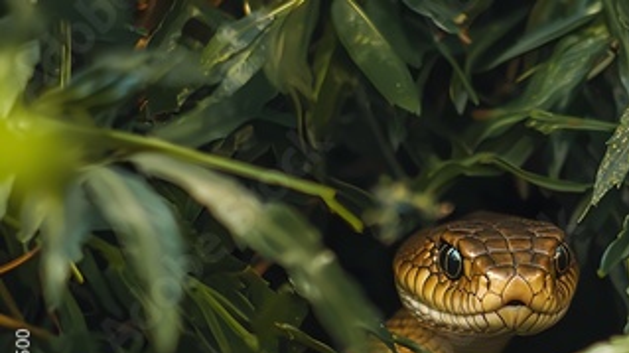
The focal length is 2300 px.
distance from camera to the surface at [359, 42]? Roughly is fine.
505 millimeters
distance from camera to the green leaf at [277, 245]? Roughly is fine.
380 millimeters
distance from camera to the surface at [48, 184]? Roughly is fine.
382 millimeters
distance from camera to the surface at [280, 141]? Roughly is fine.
532 millimeters
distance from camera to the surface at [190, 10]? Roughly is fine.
502 millimeters
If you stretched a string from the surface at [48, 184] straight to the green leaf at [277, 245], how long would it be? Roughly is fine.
39 millimeters
